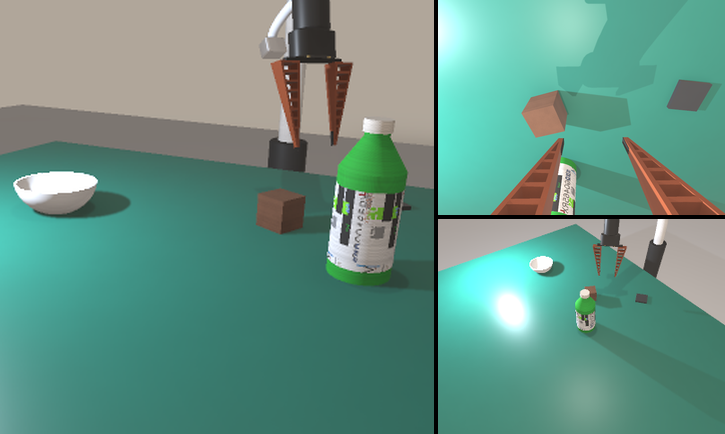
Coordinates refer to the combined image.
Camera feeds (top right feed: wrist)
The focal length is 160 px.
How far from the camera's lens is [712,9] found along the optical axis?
183 mm

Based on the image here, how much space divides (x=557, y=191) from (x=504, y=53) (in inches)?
8.81

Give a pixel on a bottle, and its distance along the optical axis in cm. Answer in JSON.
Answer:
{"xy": [565, 189], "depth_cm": 26.3}

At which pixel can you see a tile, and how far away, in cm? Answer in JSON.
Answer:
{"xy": [689, 95], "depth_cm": 23.4}

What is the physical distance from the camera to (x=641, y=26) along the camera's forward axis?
0.192 m

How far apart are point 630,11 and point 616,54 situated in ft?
0.165

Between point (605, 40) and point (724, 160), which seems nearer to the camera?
point (605, 40)

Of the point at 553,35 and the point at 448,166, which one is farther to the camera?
the point at 448,166

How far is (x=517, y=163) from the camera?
0.326 m

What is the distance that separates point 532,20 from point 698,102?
263 millimetres

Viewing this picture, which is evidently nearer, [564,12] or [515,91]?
[564,12]

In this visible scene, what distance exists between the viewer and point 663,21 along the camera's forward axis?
0.189 m

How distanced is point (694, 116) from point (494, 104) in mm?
331

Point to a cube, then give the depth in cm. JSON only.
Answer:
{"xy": [545, 114], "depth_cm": 20.7}

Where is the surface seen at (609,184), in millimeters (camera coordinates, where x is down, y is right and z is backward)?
(178, 65, -363)

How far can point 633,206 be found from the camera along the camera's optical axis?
1.360 feet

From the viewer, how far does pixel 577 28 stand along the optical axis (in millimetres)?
194

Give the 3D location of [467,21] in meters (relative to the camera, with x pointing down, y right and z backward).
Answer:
(-0.105, -0.140, -0.191)

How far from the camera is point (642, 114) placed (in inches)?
10.26

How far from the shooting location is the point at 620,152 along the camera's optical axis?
0.308m
